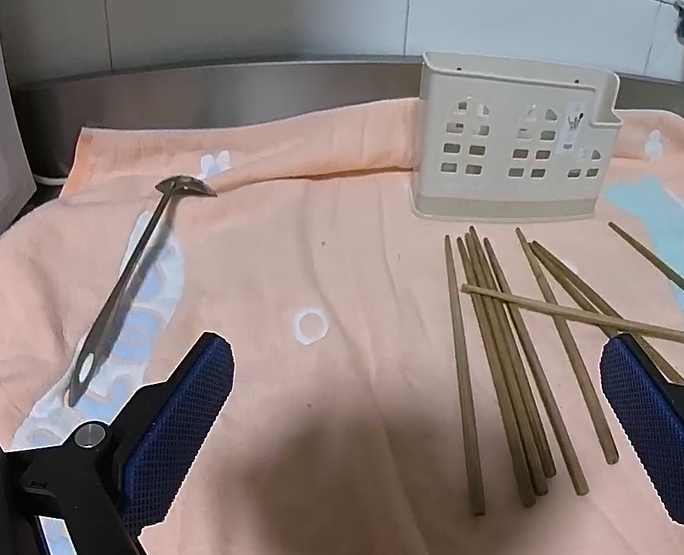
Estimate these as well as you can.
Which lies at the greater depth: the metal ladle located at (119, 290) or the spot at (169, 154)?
The spot at (169, 154).

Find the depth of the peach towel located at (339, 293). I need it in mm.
337 mm.

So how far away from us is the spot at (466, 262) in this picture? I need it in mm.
362 mm.

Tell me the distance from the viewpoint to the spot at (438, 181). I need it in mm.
388 mm.

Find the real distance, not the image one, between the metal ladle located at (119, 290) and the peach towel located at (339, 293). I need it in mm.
170 mm.

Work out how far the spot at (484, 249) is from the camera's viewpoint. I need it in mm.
378 mm.

